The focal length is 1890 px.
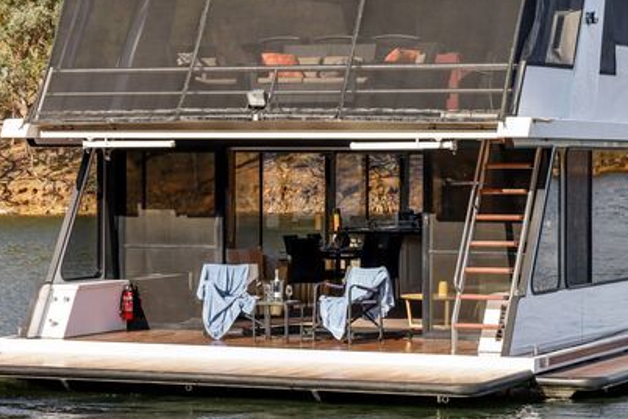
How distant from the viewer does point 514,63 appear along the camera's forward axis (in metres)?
16.8

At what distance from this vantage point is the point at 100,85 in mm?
18120

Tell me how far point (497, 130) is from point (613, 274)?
12.0ft

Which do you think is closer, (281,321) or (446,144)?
(446,144)

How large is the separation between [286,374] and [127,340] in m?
2.45

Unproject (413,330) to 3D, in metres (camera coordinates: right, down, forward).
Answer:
(1.01, 1.23, 19.12)

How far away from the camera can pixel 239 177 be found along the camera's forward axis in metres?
19.4

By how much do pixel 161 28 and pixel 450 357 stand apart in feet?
14.4

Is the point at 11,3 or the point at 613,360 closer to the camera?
the point at 613,360

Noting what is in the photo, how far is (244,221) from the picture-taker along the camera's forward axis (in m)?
19.6

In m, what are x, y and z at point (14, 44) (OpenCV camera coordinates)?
(-9.85, -5.43, 62.22)

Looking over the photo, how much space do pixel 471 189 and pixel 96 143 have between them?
3.56 m

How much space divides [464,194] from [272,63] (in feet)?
7.21

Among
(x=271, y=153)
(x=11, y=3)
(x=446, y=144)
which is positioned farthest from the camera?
(x=11, y=3)

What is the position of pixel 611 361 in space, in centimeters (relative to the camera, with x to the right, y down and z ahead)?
(284, 146, 1799)

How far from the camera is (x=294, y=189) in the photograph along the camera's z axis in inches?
835

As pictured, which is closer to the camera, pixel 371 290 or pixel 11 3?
pixel 371 290

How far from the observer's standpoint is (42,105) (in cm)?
1818

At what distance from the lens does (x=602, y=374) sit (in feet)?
56.0

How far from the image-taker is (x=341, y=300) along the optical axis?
17.9 meters

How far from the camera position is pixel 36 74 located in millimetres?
61592

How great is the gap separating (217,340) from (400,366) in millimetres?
2181

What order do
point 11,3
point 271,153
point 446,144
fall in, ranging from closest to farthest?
1. point 446,144
2. point 271,153
3. point 11,3
